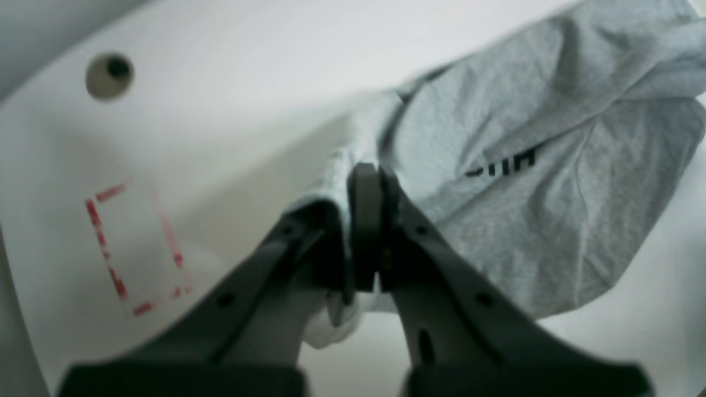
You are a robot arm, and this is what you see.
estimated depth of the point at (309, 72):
35.8 centimeters
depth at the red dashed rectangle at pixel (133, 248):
35.6 centimeters
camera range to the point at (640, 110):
29.6 centimeters
